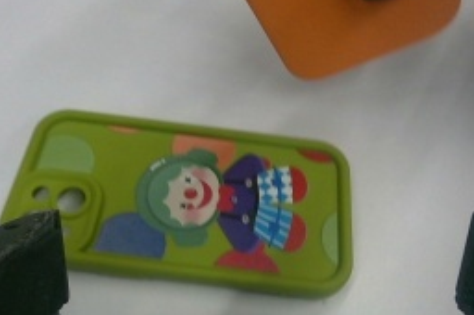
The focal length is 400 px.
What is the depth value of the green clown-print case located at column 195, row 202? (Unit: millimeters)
179

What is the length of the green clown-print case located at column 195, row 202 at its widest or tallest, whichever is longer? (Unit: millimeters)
149

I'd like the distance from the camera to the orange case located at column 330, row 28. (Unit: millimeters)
169

